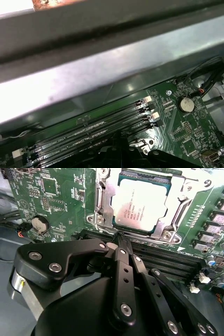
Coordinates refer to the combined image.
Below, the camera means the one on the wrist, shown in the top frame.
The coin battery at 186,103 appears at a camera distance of 18.5 centimeters.
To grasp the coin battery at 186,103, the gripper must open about 2.3 centimeters.
